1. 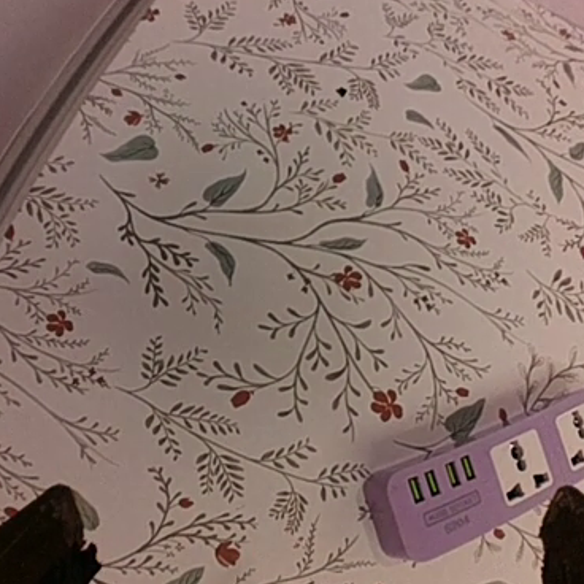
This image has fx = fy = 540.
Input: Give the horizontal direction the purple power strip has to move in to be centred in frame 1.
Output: left
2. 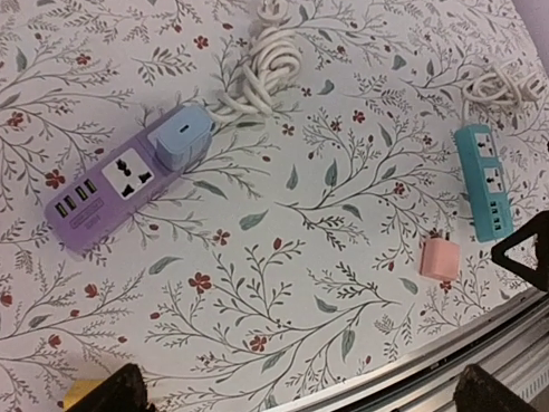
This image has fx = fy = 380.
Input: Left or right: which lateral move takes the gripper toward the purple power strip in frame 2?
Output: left
